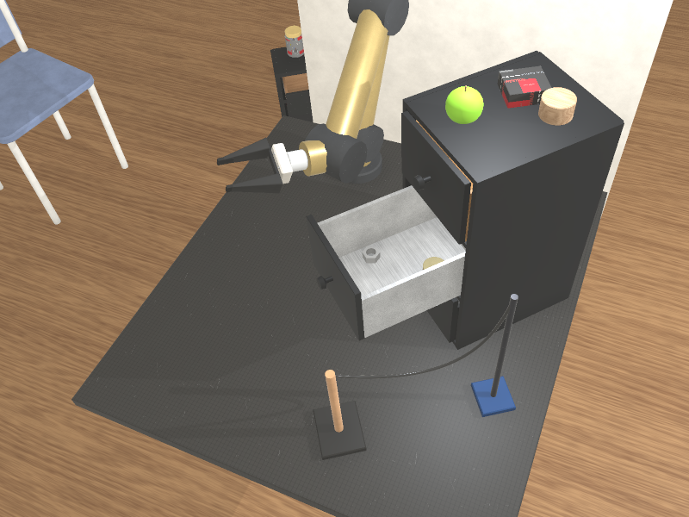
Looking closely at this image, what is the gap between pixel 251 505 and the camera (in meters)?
1.975

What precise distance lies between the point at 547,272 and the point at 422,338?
0.301m

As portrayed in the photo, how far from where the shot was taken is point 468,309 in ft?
4.446

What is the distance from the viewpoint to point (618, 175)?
2.719 meters

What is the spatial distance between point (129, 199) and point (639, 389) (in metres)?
2.055

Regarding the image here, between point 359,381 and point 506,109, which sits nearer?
point 506,109

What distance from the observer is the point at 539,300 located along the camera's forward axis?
4.823ft

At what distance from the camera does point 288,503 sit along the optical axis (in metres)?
1.971

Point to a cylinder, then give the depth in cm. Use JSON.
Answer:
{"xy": [557, 106], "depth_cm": 112.3}

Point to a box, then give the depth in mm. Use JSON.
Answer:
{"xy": [523, 86], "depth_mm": 1174}

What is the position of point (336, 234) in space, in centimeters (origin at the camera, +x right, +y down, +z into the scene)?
(-1.6, -4.8, 136.0)

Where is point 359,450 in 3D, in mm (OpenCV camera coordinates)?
(29, 374, 1322)

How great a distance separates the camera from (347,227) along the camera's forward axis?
1.359 meters

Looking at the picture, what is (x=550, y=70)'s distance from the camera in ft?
4.086

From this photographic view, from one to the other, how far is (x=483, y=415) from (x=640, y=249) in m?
1.423

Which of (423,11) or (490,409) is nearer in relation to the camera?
(490,409)

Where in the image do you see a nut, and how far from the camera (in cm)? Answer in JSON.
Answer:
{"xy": [373, 251], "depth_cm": 141.0}

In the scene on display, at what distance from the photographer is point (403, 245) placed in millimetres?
1427

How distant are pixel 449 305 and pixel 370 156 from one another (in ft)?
1.787

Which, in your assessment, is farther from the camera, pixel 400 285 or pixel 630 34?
pixel 630 34
